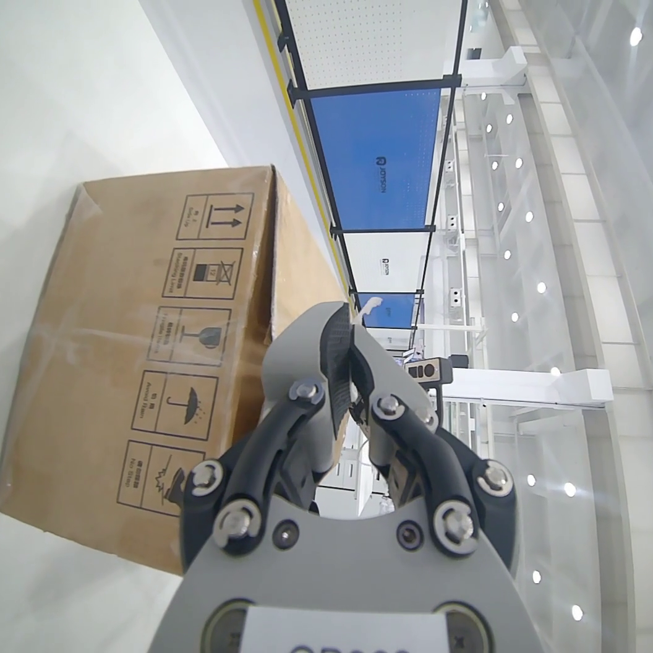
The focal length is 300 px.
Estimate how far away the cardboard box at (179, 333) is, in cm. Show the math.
True size ≈ 23.6 cm
Endpoints: (103, 550), (238, 169)
Apparent size = sqrt((238 - 103)^2 + (550 - 169)^2) = 404 px
Depth = focal length * true size / apparent size = 300 * 23.6 / 404 = 17.5 cm
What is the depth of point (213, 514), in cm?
6.5
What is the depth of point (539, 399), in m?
4.30
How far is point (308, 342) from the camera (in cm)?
10.6
